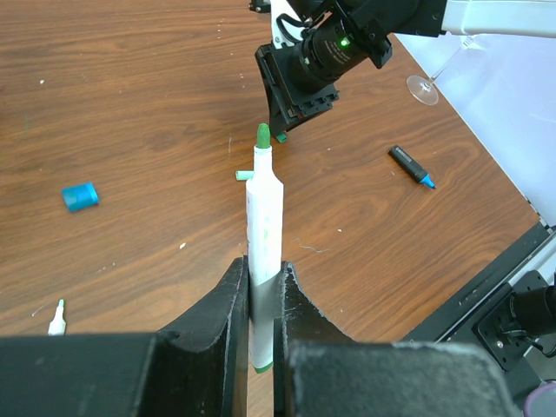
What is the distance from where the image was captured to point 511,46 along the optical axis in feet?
2.151

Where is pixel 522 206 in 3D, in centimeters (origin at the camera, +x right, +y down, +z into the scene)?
(46.8, -1.0, 65.6)

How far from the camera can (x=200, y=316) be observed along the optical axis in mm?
85

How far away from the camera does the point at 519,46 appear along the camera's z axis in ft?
2.116

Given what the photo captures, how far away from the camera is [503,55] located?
671mm

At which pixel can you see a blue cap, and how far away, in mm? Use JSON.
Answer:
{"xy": [81, 196], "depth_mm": 356}

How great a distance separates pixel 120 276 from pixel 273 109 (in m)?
0.283

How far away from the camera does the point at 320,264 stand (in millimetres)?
440

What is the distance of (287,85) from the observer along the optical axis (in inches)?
15.75

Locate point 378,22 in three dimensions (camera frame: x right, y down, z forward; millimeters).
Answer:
(82, -163, 290)

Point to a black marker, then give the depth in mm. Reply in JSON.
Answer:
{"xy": [410, 166], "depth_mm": 567}

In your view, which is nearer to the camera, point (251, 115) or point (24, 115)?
point (24, 115)

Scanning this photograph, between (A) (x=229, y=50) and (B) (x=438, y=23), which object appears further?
(A) (x=229, y=50)

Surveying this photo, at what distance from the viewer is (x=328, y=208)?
48.5cm

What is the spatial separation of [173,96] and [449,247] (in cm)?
47.7

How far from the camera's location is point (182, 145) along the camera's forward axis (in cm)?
44.6

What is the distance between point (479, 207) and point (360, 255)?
292 mm

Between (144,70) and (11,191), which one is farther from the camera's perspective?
(144,70)

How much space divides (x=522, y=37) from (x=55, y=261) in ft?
2.749

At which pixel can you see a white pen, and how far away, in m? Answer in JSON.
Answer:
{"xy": [262, 218], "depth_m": 0.112}
